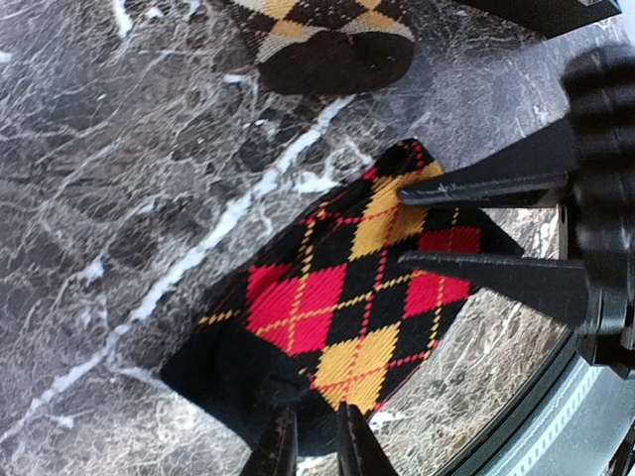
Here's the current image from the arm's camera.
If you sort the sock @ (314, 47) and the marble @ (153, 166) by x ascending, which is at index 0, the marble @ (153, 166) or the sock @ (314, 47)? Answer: The marble
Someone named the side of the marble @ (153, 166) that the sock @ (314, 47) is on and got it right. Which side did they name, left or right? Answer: Right
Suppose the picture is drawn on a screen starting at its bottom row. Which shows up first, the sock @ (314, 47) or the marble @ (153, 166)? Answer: The marble
